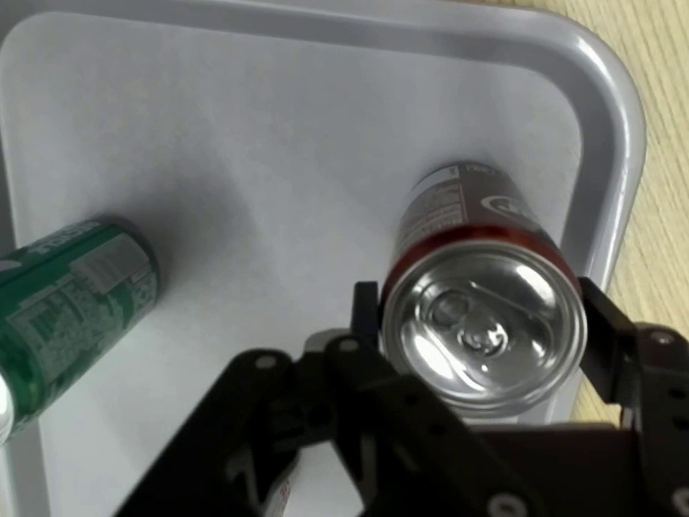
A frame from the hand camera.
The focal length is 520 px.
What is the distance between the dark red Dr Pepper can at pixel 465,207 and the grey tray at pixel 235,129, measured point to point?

Roughly 11.9 centimetres

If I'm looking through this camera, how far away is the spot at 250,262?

Roughly 25.0 centimetres

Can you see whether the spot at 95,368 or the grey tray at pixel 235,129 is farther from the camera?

The spot at 95,368

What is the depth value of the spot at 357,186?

Roughly 22.9 centimetres

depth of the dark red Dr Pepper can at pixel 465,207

Roughly 15.4 centimetres

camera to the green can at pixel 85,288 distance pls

Roughly 19.5 centimetres

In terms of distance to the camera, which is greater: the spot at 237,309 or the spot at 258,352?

The spot at 237,309

